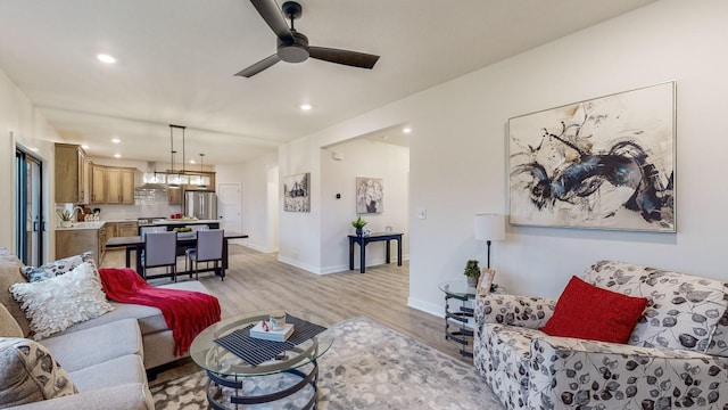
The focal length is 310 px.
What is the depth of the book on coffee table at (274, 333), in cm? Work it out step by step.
Edge pixels: (249, 330), (293, 333)
True size ≈ 28.4 cm
Size in the image = sqrt((293 - 249)^2 + (333 - 330)^2) = 44 px
Depth = focal length * true size / size in the image = 310 * 28.4 / 44 = 200.1 cm
